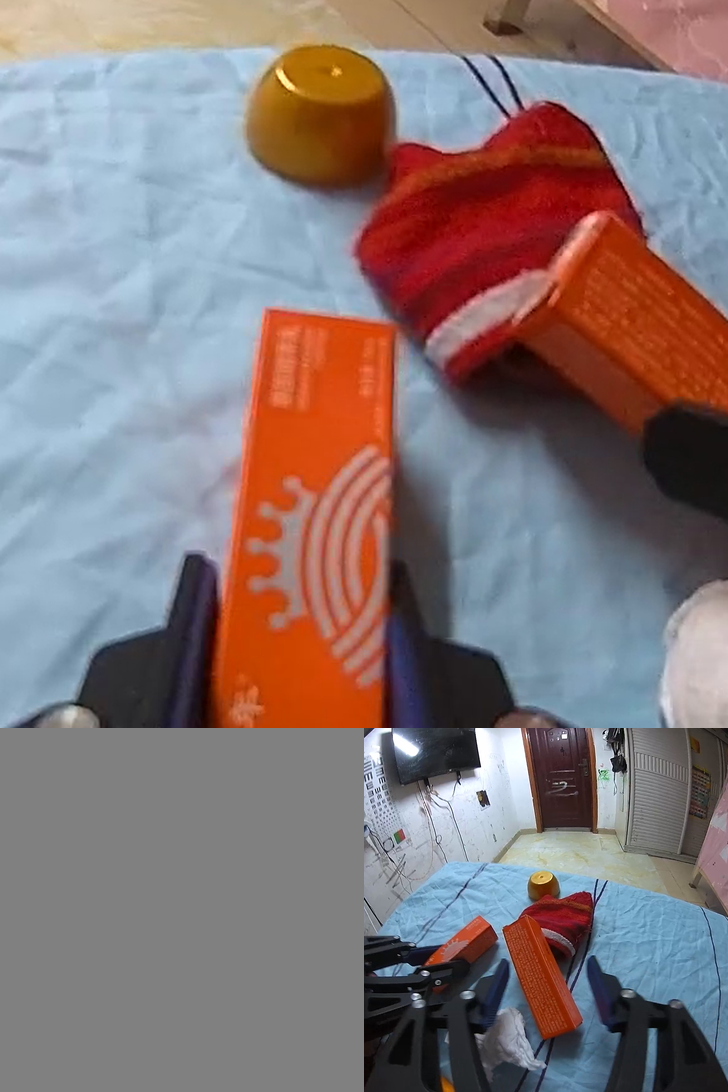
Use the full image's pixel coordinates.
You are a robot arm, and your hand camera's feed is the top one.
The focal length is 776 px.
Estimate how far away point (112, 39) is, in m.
1.552
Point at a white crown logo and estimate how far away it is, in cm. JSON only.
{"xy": [290, 557], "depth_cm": 10.8}
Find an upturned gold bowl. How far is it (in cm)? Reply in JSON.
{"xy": [322, 117], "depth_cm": 18.3}
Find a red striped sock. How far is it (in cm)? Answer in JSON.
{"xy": [484, 243], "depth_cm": 16.4}
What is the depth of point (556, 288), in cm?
12.7
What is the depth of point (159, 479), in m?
0.143
